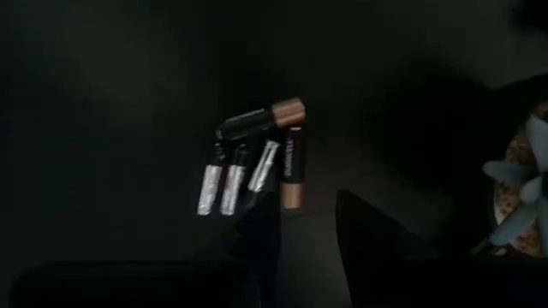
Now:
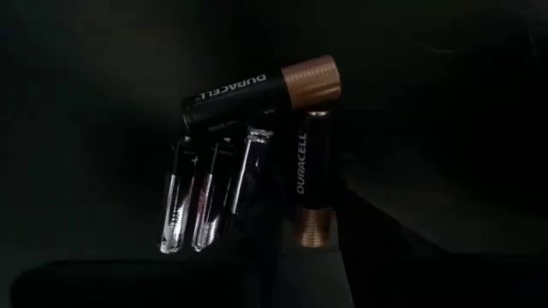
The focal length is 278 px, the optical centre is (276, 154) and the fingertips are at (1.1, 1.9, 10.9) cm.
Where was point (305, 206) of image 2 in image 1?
[285, 182]
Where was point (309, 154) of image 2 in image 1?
[293, 151]
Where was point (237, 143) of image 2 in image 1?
[250, 146]
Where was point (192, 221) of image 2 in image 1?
[220, 194]
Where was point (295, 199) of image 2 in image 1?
[280, 177]
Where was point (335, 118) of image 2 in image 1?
[302, 130]
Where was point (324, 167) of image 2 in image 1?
[296, 158]
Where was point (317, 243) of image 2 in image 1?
[294, 205]
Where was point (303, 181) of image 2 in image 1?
[290, 168]
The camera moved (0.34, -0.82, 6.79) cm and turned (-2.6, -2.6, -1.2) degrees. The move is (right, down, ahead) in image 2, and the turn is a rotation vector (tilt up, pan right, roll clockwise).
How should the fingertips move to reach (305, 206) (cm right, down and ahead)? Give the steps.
In image 1: (285, 182)
Lens distortion: small
Without the rotation = (285, 182) rotated by (2.6, 2.6, 1.2) degrees = (297, 170)
Parallax in y = 170 - 206 = -36 px
Pixels from centre = 170 - 154 = 16 px
Depth = (focal length * move down - pixels from centre * move ahead) / parallax = (278 * (-0.82) - 16 * 6.79) / (-36) = (-227.96 - 108.64) / (-36) = -336.6 / (-36) = 9.4 cm
Right of the camera = (x - centre x) * depth / focal length = (305 - 276) * 9.4 / 278 = 1.0 cm
Down from the camera = (y - centre y) * depth / focal length = (206 - 154) * 9.4 / 278 = 1.8 cm
Offset = (right, down, depth) - fingertips = (1.0, 1.8, 9.4) - (1.1, 1.9, 10.9) = (-0.1, -0.1, -1.5) cm
Between the fingers? yes
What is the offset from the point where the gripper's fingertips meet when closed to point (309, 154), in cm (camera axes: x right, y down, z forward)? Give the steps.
In image 1: (293, 151)
Lens distortion: small
Without the rotation = (293, 151) rotated by (2.6, 2.6, 1.2) degrees = (306, 139)
Parallax in y = 139 - 154 = -15 px
Pixels from centre = 139 - 154 = -15 px
Depth = (focal length * move down - pixels from centre * move ahead) / parallax = (278 * (-0.82) - (-15) * 6.79) / (-15) = (-227.96 - (-101.85)) / (-15) = -126.11 / (-15) = 8.4 cm
Right of the camera = (x - centre x) * depth / focal length = (309 - 276) * 8.4 / 278 = 1.0 cm
Down from the camera = (y - centre y) * depth / focal length = (154 - 154) * 8.4 / 278 = 0.0 cm
Offset = (right, down, depth) - fingertips = (1.0, 0.0, 8.4) - (1.1, 1.9, 10.9) = (-0.1, -1.9, -2.5) cm
Between the fingers? no
